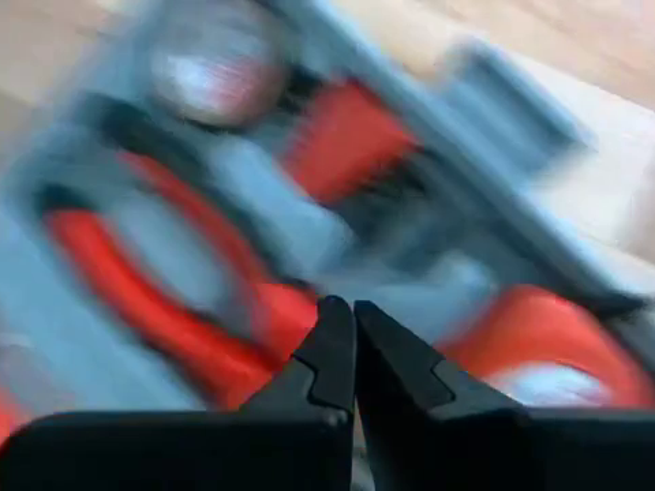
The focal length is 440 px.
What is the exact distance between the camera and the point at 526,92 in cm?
14.6

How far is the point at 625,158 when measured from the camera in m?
0.144

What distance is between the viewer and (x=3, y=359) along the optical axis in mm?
159

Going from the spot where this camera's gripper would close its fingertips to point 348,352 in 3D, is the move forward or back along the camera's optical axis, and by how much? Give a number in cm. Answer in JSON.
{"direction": "back", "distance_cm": 3.4}

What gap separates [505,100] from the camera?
0.146m

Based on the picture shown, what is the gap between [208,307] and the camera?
152 millimetres

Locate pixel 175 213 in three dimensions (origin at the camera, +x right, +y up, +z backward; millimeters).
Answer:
(-54, 11, -155)

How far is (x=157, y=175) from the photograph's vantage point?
0.155 metres

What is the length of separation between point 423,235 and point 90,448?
127 millimetres

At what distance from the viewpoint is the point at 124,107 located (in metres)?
0.157

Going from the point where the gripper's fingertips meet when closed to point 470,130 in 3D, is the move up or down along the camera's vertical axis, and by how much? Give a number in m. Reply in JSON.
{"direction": "up", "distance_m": 0.057}

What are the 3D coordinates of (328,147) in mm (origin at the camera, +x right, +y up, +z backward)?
(0, 33, -151)

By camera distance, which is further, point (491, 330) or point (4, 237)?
point (4, 237)

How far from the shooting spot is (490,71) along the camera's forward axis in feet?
0.481

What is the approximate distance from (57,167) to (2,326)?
6.2 centimetres

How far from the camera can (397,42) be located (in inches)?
5.86

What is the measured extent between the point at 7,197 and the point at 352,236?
0.129 m

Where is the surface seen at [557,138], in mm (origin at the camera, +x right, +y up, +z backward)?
(74, 35, -145)

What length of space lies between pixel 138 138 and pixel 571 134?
0.147 meters

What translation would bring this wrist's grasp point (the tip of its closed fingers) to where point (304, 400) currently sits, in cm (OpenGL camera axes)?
(-1.1, -0.2, 4.9)

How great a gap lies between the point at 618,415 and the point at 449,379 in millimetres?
32

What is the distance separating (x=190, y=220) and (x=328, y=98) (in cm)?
6.3

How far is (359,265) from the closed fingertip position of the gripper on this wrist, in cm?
4.2
